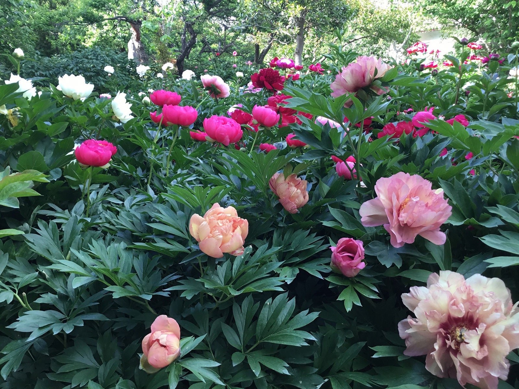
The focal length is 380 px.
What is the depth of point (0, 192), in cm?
74.8
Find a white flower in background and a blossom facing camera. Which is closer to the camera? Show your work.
White flower in background: at (75, 87), depth ≈ 128.3 cm
Blossom facing camera: at (407, 209), depth ≈ 69.0 cm
Compare the depths: 69.0 < 128.3
Answer: blossom facing camera
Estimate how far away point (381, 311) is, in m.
0.746
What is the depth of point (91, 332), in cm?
76.7
